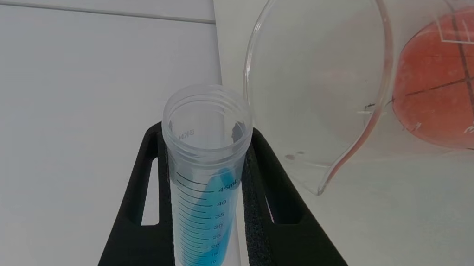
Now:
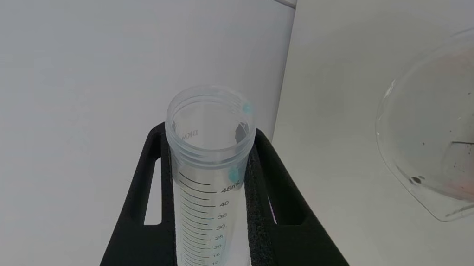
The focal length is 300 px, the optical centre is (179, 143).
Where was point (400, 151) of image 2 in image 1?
[335, 130]
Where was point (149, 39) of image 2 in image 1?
[76, 89]
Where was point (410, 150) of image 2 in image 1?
[343, 126]
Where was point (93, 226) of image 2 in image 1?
out of view
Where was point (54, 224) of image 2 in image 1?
out of view
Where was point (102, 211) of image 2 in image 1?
out of view
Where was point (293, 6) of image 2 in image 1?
[213, 22]
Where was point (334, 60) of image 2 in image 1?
[261, 60]
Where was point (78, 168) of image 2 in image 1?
[30, 233]
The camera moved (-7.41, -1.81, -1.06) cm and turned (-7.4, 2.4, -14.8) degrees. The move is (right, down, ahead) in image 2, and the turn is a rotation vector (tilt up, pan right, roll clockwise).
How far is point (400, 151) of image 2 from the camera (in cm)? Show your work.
Match in image 1: (335, 130)
Lens distortion: small
With the camera's turn undone = (335, 130) rotated by (7.4, -2.4, 14.8) degrees = (323, 130)
Parallax in x = 323 - 400 = -77 px
Pixels from centre = 323 - 179 = 144 px
Depth = (focal length * move right - pixels from centre * move ahead) / parallax = (300 * (-7.41) - 144 * (-1.06)) / (-77) = (-2223 - (-152.64)) / (-77) = -2070.36 / (-77) = 26.9 cm
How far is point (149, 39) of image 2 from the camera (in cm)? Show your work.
Match in image 1: (76, 89)
Lens distortion: small
With the camera's turn undone = (76, 89) rotated by (7.4, -2.4, 14.8) degrees = (81, 19)
Parallax in x = 81 - 149 = -68 px
Pixels from centre = 81 - 179 = -98 px
Depth = (focal length * move right - pixels from centre * move ahead) / parallax = (300 * (-7.41) - (-98) * (-1.06)) / (-68) = (-2223 - 103.88) / (-68) = -2326.88 / (-68) = 34.2 cm
